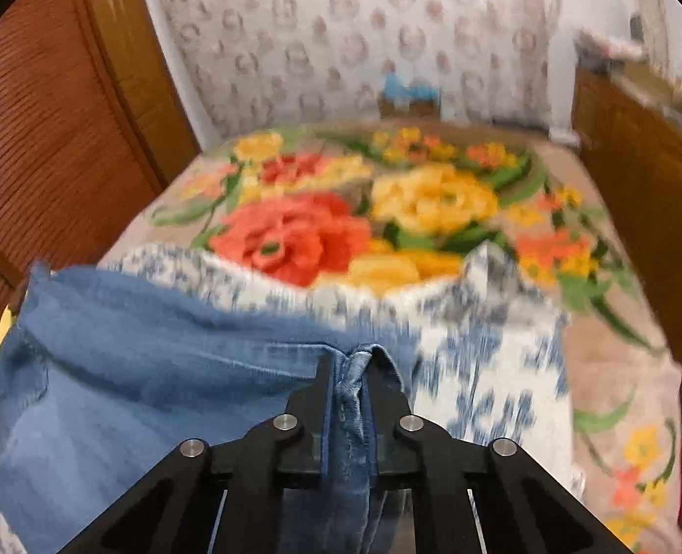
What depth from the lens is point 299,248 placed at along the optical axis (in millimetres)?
643

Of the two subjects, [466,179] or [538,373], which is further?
[466,179]

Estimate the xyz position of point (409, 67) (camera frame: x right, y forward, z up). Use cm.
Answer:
(36.9, 133.4, 114.5)

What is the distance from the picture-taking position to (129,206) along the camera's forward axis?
93.1 centimetres

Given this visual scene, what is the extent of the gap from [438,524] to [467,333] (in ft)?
0.424

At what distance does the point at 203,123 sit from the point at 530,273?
2.160 metres

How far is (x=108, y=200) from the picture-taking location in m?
0.831

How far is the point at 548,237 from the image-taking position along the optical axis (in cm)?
52.7

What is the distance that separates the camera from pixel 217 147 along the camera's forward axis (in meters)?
1.140

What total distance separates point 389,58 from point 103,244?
1609 mm

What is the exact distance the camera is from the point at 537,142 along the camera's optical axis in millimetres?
827

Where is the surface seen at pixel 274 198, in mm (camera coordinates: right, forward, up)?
(-186, 812, 220)

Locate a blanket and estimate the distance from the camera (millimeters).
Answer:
(402, 204), 680 millimeters

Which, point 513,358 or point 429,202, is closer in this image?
point 513,358

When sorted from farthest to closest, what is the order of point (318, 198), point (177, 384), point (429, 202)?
point (318, 198)
point (429, 202)
point (177, 384)

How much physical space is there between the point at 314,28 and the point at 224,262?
4.810 feet

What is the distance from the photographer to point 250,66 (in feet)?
4.769

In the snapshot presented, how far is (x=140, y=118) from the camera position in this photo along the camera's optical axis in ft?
4.353
